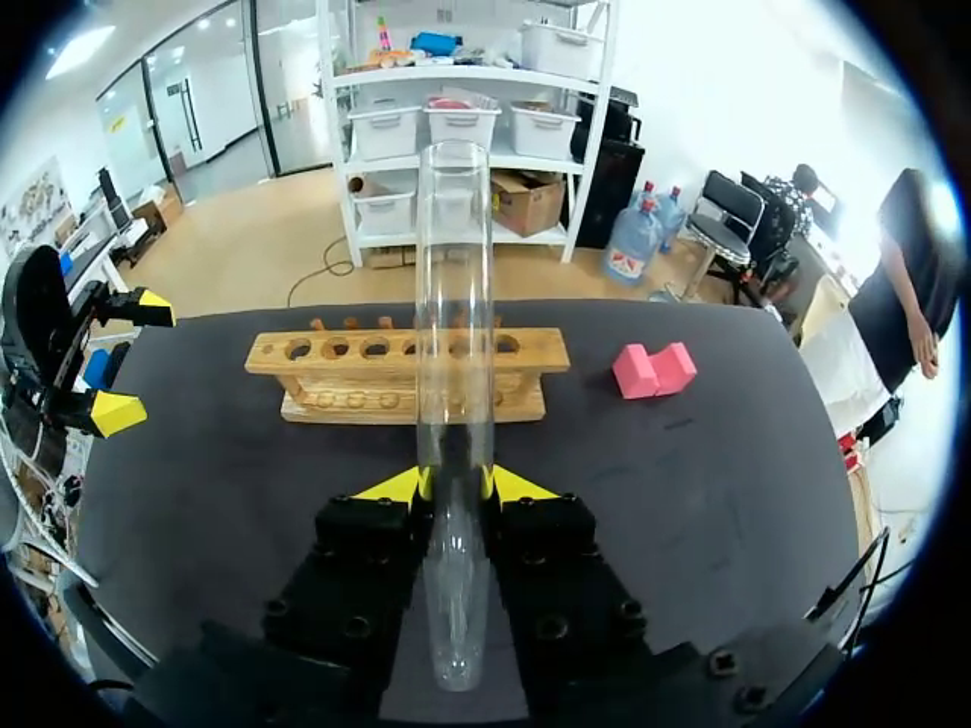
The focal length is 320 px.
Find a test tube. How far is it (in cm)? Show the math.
Location: (452, 299)
Endpoints: (417, 416), (492, 416)
Size in pixels = 492 - 417 = 75 px
True size ≈ 2.3 cm
Distance = focal length × true size / size in pixels = 320 × 2.3 / 75 = 9.8 cm
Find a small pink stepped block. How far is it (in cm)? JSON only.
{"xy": [659, 375], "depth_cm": 29.5}
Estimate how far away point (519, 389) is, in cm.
26.6
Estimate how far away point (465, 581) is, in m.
0.081
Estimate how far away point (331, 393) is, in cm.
27.2
